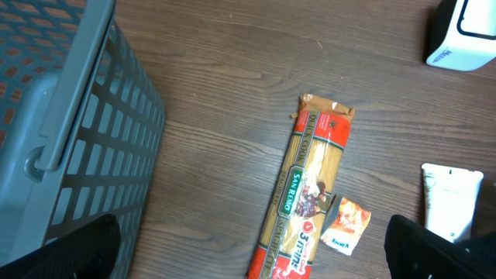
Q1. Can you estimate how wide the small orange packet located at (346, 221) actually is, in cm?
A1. Maybe 5.6cm.

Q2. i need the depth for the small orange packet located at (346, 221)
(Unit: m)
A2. Maybe 0.371m.

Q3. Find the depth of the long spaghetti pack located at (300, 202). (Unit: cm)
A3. 37.1cm.

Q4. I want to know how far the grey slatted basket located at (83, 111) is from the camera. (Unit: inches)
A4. Roughly 6.4in.

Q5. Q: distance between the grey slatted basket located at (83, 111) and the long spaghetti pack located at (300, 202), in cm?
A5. Close to 29.9cm.

